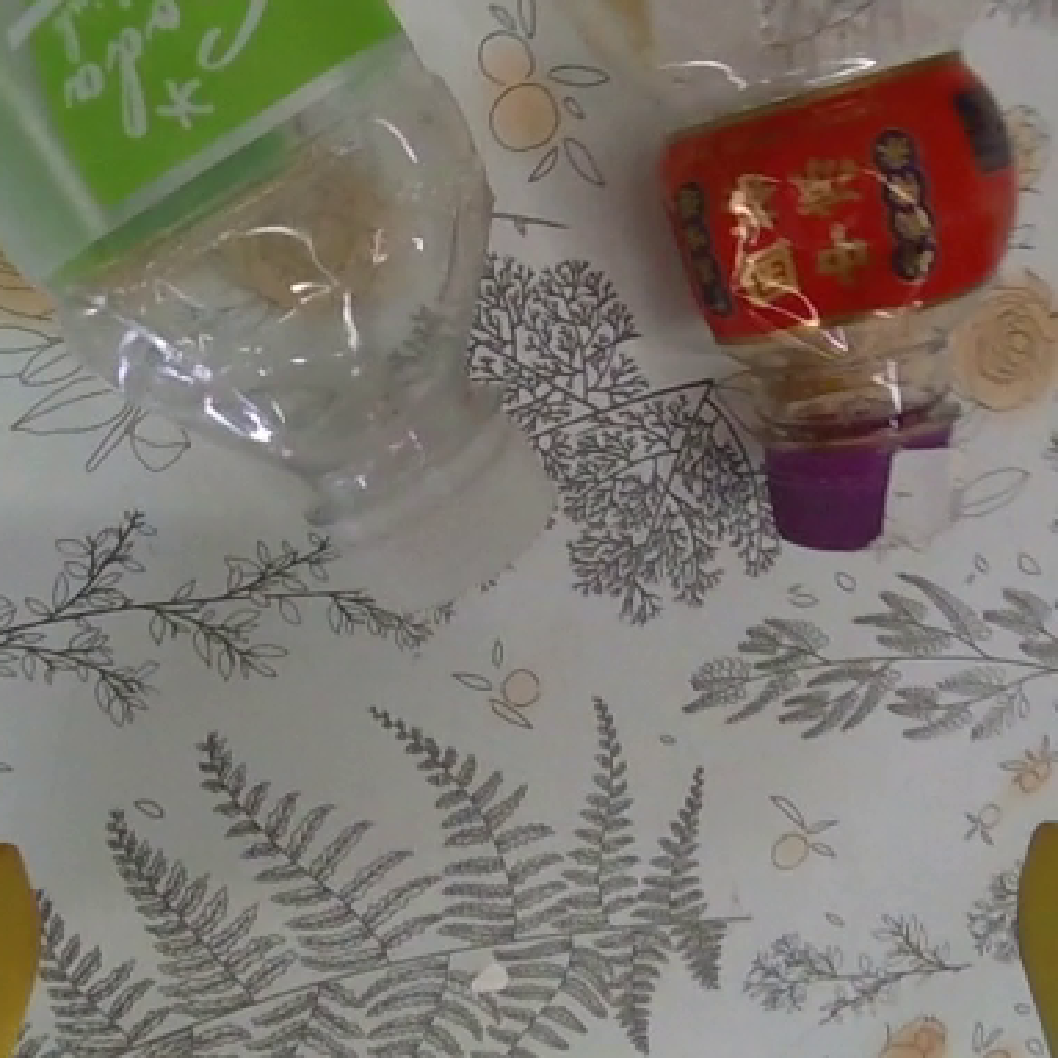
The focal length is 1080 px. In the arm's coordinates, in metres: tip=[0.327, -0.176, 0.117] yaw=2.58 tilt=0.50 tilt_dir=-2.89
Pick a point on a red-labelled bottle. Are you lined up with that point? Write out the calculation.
Red-labelled bottle: pixel (841, 216)
Where the gripper would land: (314, 642)
Gap right in the image ≈ 0.068 m
Gap up in the image ≈ 0.066 m
Image right, in the arm's axes = (cos(yaw), sin(yaw)) = (cos(2.58), sin(2.58)) = (-0.846, 0.533)
Image up, in the arm's axes = (-sin(yaw), cos(yaw)) = (-0.533, -0.846)
Move = gap right × image right + gap up × image up = 0.068 × (-0.846, 0.533) + 0.066 × (-0.533, -0.846) = (-0.093, -0.020) m
New position = tip + move = (0.327, -0.176) + (-0.093, -0.020) = (0.234, -0.196) m
Length of the move = √((-0.093)² + (-0.020)²) = 0.095 m
Lined up (within 0.02 m)? 0.095 ≥ 0.02, so no
